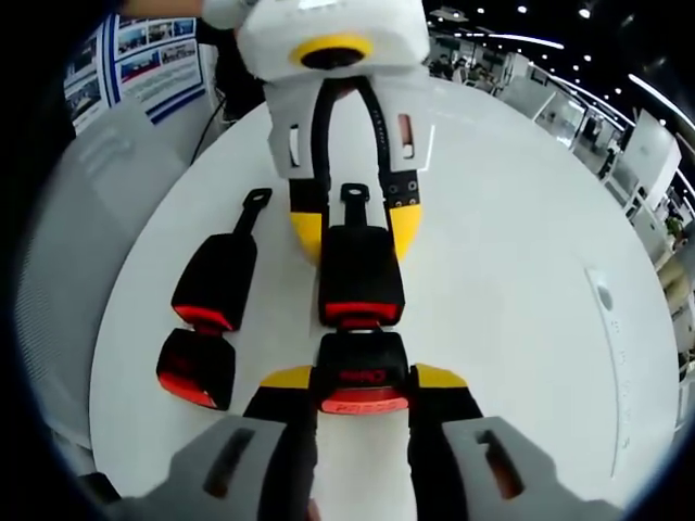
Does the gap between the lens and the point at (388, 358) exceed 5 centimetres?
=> yes
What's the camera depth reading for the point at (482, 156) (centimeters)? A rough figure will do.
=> roughly 32 centimetres
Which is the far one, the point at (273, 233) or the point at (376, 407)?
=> the point at (273, 233)
